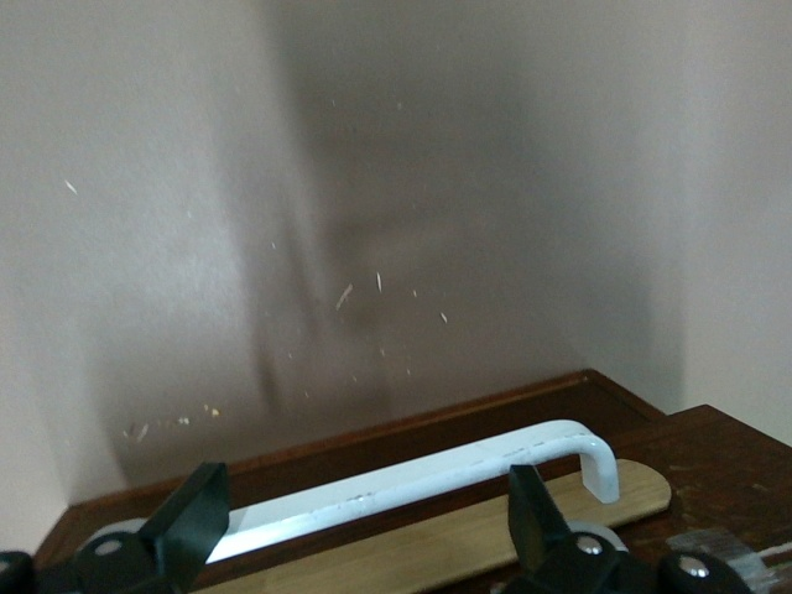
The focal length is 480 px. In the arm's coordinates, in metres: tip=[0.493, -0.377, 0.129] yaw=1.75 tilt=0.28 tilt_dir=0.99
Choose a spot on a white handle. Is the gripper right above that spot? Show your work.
White handle: at (312, 510)
Going straight down, the gripper lands at: (369, 483)
Gap right in the picture ≈ -0.019 m
Gap up in the picture ≈ 0.000 m
Picture right, in the arm's axes = (cos(yaw), sin(yaw)) = (cos(1.75), sin(1.75)) = (-0.178, 0.984)
Picture up, in the arm's axes = (-sin(yaw), cos(yaw)) = (-0.984, -0.178)
Move = gap right · picture right + gap up · picture up = -0.019 · (-0.178, 0.984) + 0.000 · (-0.984, -0.178) = (0.003, -0.019) m
Goal = tip + move = (0.493, -0.377) + (0.003, -0.019) = (0.496, -0.396) m
Length of the move = √(0.003² + (-0.019)²) = 0.019 m
Lined up (within 0.02 m)? 0.019 < 0.02, so yes
